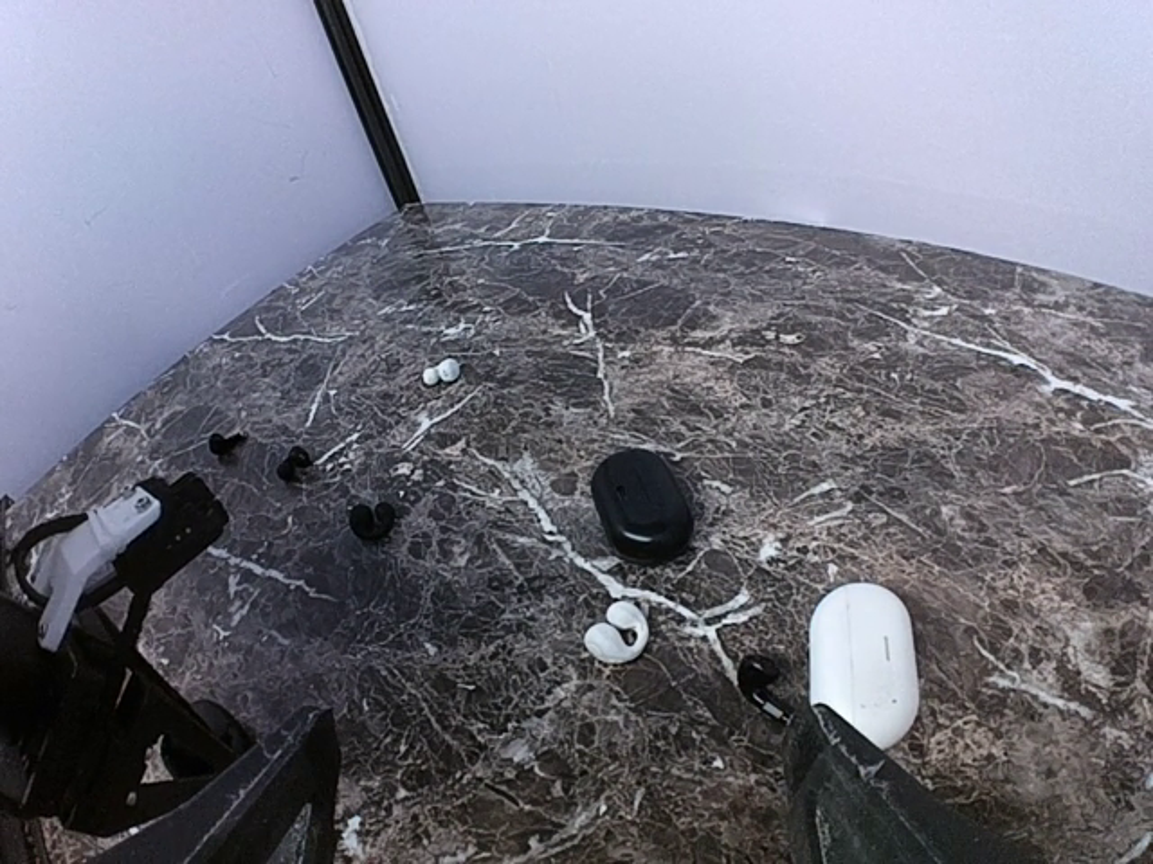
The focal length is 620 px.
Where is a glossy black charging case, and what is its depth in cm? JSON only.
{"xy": [642, 508], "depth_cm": 27.0}
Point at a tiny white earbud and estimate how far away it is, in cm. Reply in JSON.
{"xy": [606, 643], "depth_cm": 23.5}
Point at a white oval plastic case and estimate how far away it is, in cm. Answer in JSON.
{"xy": [862, 657], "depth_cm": 18.7}
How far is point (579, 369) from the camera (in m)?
0.404
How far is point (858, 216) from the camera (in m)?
0.472
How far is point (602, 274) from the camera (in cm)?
50.3
